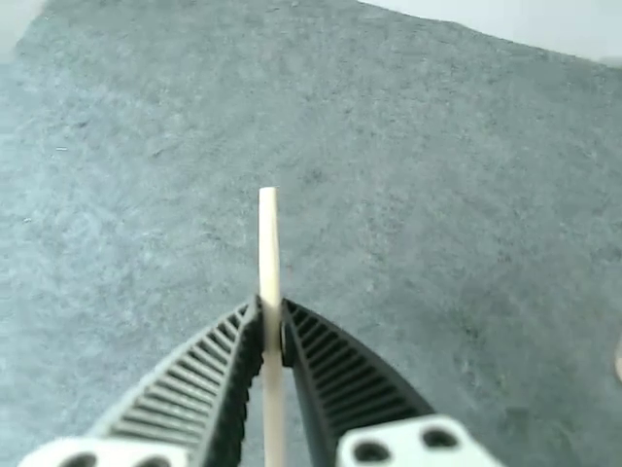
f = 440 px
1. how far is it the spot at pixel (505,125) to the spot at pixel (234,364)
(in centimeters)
27 cm
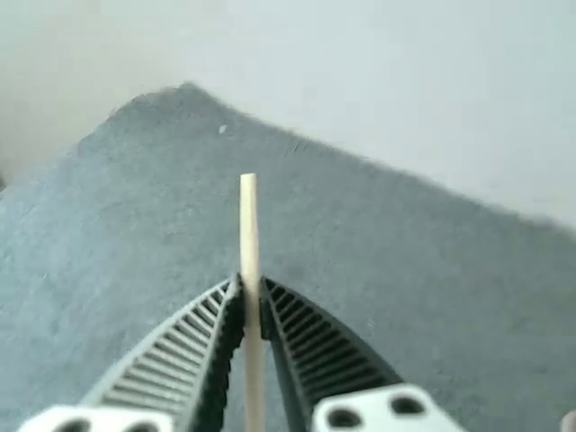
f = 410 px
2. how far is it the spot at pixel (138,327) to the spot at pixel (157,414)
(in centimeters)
24 cm
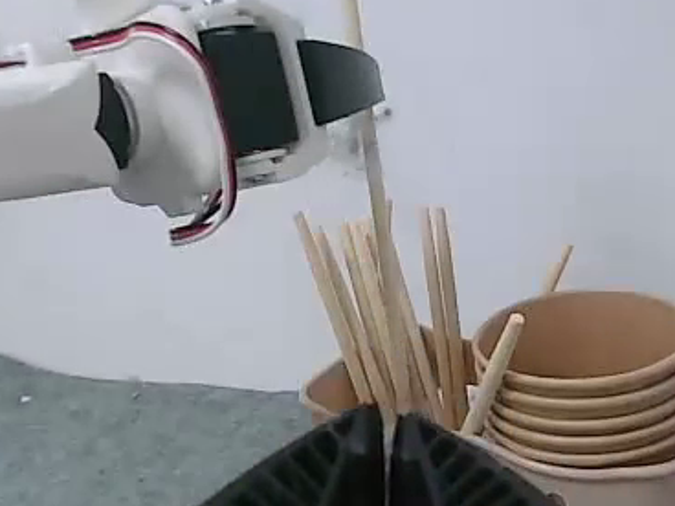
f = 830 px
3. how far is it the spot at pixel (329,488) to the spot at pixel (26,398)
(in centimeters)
68 cm
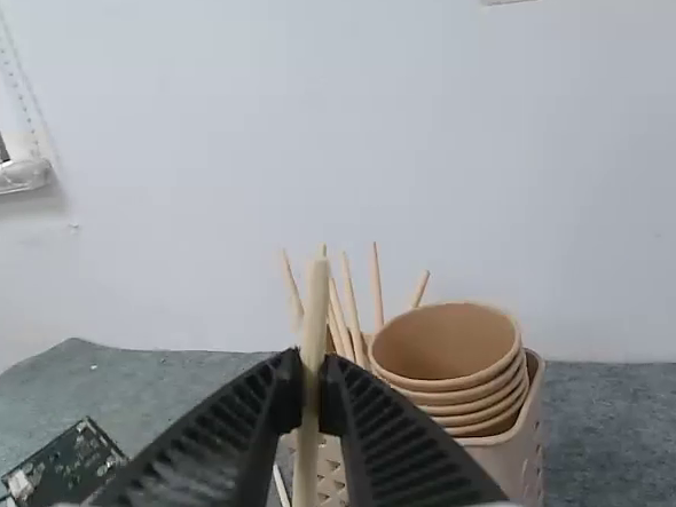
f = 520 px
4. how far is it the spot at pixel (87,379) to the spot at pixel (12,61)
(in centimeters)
39 cm
